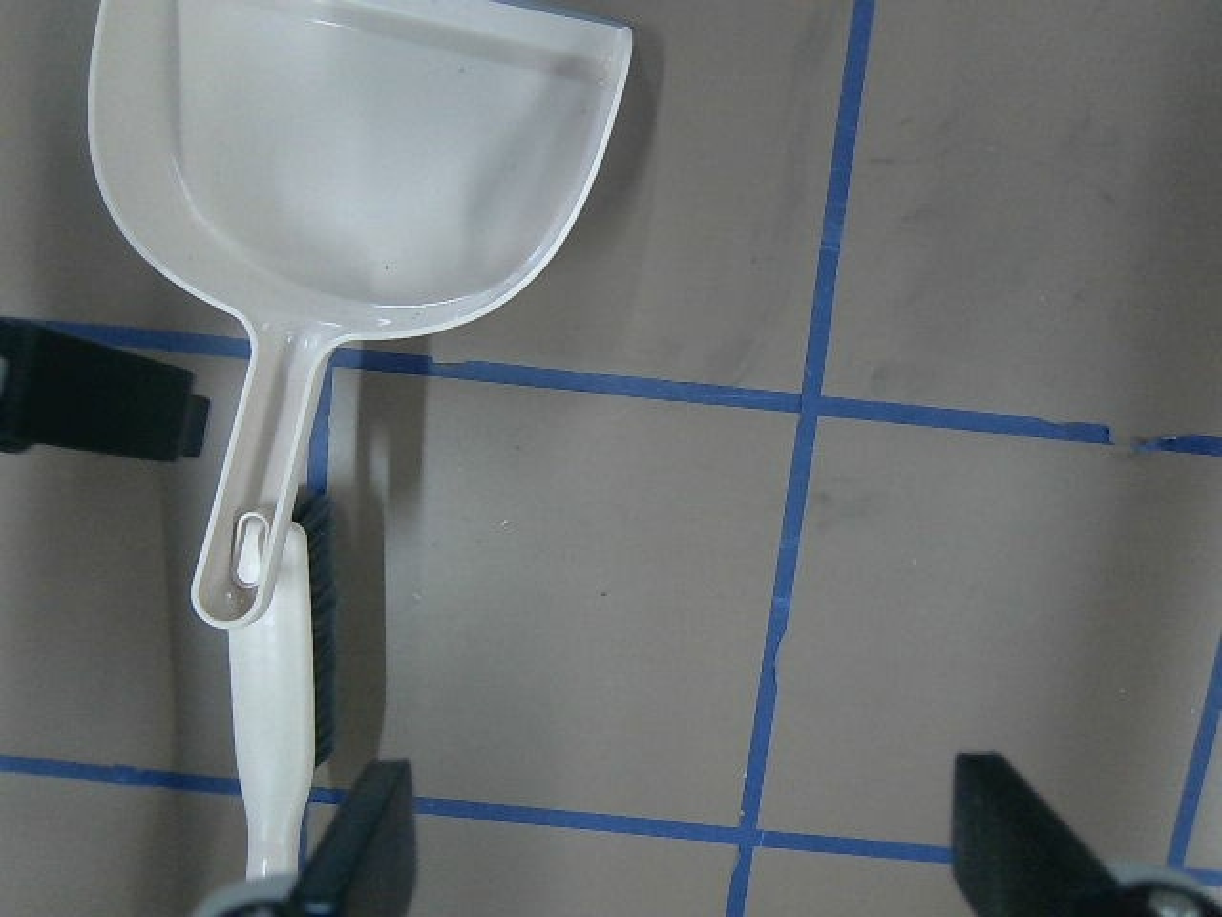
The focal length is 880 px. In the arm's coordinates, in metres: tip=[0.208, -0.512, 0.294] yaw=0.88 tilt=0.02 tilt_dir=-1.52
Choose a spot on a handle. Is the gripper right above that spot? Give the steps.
Handle: at (252, 507)
Going straight down, the gripper lands at: (648, 511)
Error right in the picture ~ -0.168 m
Error up in the picture ~ 0.018 m
Picture right, in the arm's axes = (cos(yaw), sin(yaw)) = (cos(0.88), sin(0.88)) = (0.637, 0.771)
Picture up, in the arm's axes = (-sin(yaw), cos(yaw)) = (-0.771, 0.637)
Move = error right * picture right + error up * picture up = -0.168 * (0.637, 0.771) + 0.018 * (-0.771, 0.637) = (-0.121, -0.118) m
Goal = tip + move = (0.208, -0.512) + (-0.121, -0.118) = (0.087, -0.630) m
Length of the move = sqrt((-0.121)**2 + (-0.118)**2) = 0.169 m
Lined up (within 0.02 m)? 0.169 >= 0.02, so no
